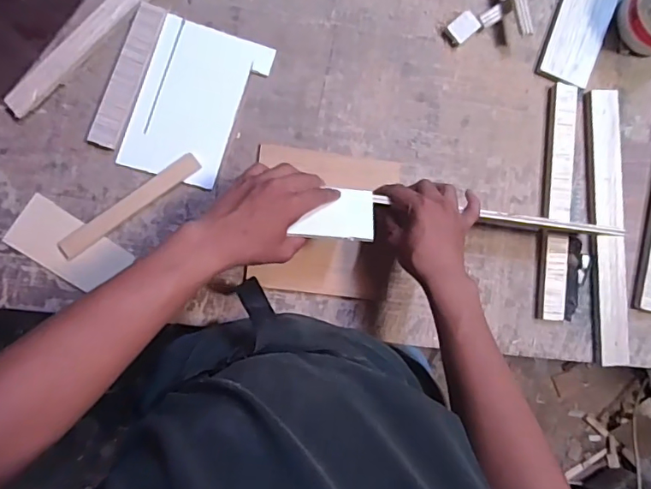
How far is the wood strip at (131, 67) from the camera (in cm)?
60.4
